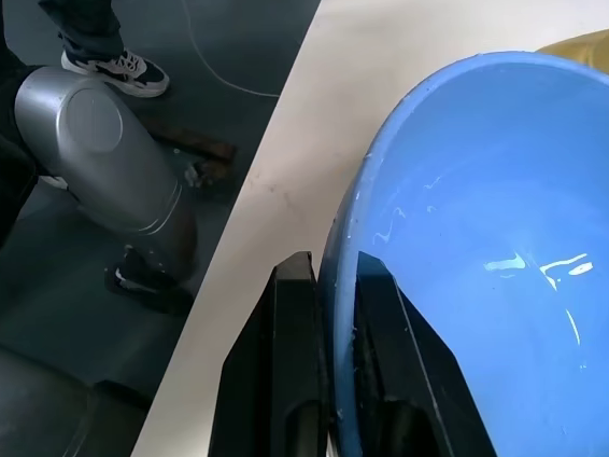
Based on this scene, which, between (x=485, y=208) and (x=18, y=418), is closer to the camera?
(x=485, y=208)

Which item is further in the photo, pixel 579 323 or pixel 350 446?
pixel 579 323

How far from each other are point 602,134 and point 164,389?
210 millimetres

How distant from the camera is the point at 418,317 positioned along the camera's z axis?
0.229 feet

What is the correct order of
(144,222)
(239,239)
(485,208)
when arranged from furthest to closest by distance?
(144,222) → (239,239) → (485,208)

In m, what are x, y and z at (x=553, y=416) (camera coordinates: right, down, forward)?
(0.082, 0.062, 0.138)

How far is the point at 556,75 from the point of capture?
0.101 meters

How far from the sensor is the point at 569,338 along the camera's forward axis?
14.5 centimetres

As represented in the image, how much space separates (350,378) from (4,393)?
0.343m

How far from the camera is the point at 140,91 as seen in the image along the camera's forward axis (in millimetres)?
1069

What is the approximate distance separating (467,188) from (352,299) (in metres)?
0.080

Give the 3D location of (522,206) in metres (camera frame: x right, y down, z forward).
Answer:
(0.073, -0.007, 0.141)

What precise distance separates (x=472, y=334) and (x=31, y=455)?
367 millimetres

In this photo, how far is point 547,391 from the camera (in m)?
0.140

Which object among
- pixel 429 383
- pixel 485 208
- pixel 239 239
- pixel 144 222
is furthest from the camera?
pixel 144 222

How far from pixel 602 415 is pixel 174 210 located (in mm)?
446

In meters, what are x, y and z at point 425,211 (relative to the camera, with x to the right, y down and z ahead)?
(0.037, -0.005, 0.131)

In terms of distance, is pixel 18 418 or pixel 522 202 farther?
pixel 18 418

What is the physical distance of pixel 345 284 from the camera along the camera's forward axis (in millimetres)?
71

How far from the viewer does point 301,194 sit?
0.271m

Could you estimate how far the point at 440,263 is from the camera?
13.6cm

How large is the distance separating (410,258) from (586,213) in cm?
6.5

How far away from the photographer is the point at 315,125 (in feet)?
0.970
